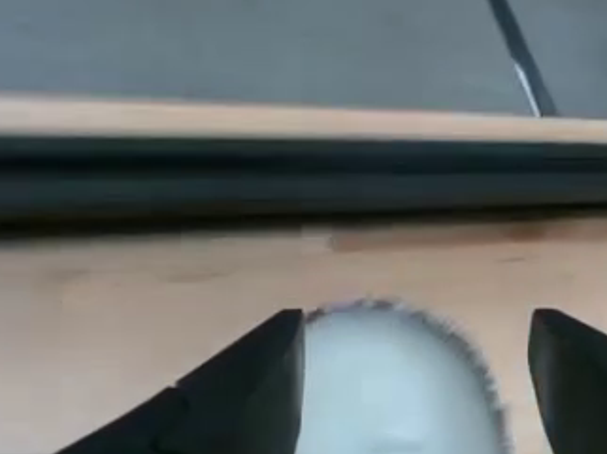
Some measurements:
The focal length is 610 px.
To be in line with the black frame rail seen at (327, 178), the fingertips should slide 2 cm to the left.
Ignoring sideways offset, the black frame rail seen at (327, 178) is ahead of the fingertips along the gripper's pointing direction by 8 cm.
The vertical component of the black frame rail seen at (327, 178)'s offset from the gripper axis, in the wrist image, is 1 cm up.
